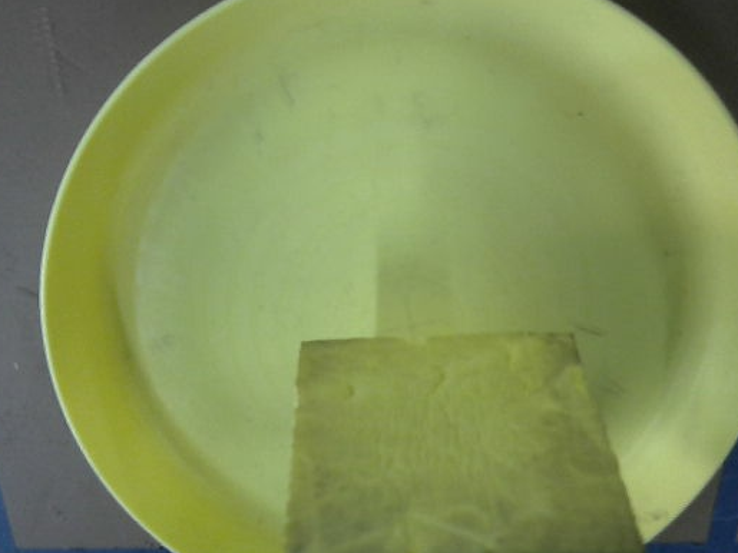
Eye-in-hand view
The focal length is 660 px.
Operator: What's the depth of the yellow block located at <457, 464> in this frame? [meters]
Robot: 0.119 meters
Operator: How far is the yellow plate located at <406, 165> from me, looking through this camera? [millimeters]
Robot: 169 millimeters
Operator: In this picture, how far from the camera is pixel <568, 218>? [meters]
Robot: 0.173 meters
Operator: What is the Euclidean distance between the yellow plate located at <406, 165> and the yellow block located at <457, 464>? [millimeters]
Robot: 80 millimeters
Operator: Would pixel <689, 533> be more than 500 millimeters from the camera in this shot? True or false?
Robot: False
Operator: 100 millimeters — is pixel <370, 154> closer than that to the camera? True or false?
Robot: False
